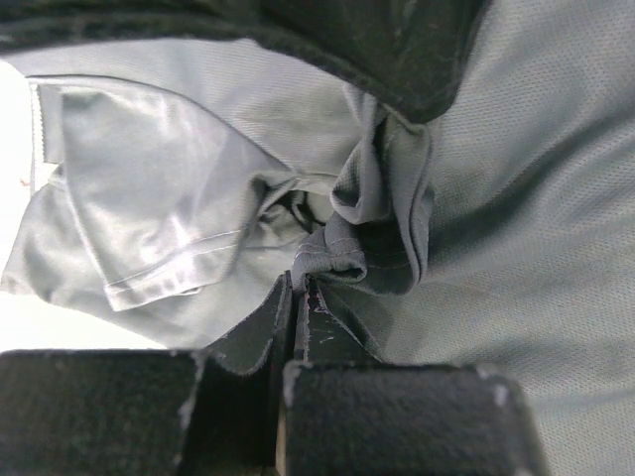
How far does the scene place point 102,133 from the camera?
0.238 meters

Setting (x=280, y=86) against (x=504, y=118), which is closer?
(x=504, y=118)

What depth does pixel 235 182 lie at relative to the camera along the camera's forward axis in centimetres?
17.1

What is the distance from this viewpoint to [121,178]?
23.9cm

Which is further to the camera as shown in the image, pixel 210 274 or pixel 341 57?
pixel 210 274

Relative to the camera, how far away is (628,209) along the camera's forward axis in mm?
133

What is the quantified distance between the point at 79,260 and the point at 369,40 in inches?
10.28

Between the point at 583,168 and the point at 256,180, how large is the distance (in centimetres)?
12.3

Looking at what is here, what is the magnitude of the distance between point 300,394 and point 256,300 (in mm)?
190

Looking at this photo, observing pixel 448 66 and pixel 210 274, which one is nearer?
pixel 448 66

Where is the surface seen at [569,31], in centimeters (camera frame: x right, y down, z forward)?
(8.2, -6.8, 12.5)

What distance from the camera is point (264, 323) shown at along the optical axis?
9.7 cm

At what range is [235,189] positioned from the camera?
0.169 meters

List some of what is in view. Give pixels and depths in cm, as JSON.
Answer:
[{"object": "dark charcoal-grey soft fabric t-shirt", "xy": [536, 197], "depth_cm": 13.9}]

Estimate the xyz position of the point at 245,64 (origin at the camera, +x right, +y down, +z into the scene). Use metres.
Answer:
(-0.033, -0.083, 0.182)

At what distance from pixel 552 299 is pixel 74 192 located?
0.917 ft

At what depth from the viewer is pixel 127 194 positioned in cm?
23.9

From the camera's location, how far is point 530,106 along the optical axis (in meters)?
0.134
